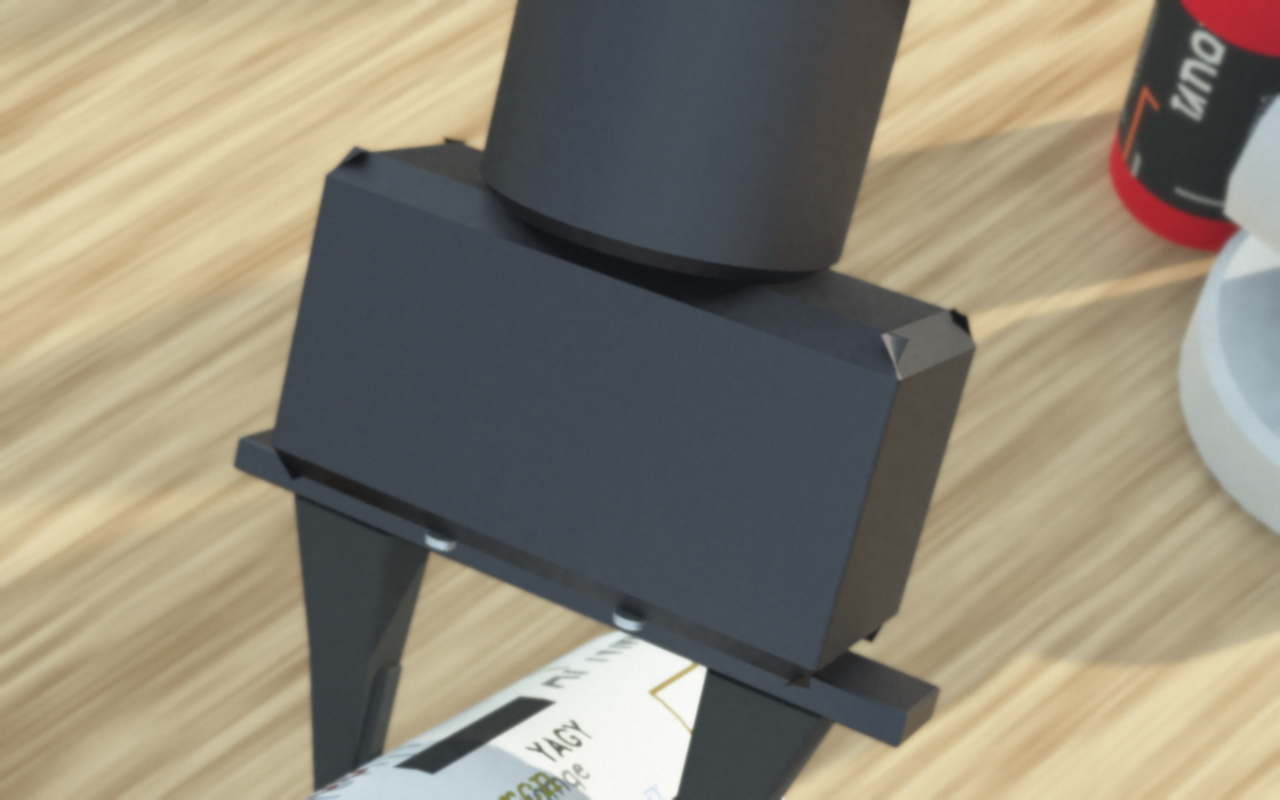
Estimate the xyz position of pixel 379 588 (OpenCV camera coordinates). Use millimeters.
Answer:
(-42, 31, 372)

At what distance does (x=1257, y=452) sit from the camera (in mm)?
608

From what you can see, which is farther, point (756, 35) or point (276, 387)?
point (276, 387)

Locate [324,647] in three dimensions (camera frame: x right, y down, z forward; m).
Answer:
(-0.052, 0.041, 0.379)

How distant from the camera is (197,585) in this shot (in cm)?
61.7

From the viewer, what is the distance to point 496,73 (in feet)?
2.335

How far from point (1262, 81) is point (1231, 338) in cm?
6.9

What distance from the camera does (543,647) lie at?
608 millimetres

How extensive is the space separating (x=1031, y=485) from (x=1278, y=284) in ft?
0.286

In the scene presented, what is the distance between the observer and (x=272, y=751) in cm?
59.2

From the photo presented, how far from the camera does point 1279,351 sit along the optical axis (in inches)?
24.33

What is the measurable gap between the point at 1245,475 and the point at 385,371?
337 mm

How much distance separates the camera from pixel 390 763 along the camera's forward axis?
35.7 cm

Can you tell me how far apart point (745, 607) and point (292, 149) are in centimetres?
39.8

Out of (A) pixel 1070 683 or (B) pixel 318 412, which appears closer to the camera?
(B) pixel 318 412

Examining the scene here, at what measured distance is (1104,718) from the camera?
599 mm

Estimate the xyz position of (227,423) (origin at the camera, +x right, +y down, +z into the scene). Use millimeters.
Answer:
(-116, 7, 644)

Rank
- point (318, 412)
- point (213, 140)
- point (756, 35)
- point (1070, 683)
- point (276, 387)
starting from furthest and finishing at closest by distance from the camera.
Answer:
point (213, 140) → point (276, 387) → point (1070, 683) → point (318, 412) → point (756, 35)

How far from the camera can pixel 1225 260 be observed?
63.6cm

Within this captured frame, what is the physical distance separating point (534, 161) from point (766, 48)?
0.037 meters

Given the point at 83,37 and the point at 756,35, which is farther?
the point at 83,37

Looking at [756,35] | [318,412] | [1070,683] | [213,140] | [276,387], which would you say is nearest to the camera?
[756,35]
